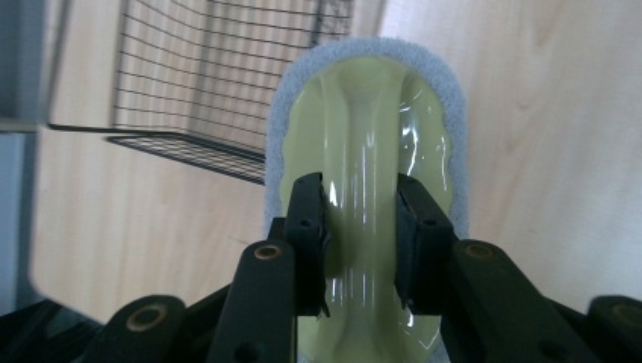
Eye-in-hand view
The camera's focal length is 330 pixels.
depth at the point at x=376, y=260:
8.8 cm.
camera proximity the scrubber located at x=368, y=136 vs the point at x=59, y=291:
The scrubber located at x=368, y=136.
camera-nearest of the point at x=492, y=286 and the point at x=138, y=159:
The point at x=492, y=286.
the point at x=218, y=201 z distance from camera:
30.9 cm.
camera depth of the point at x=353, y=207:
8.9 cm.
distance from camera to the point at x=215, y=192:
30.8 cm.
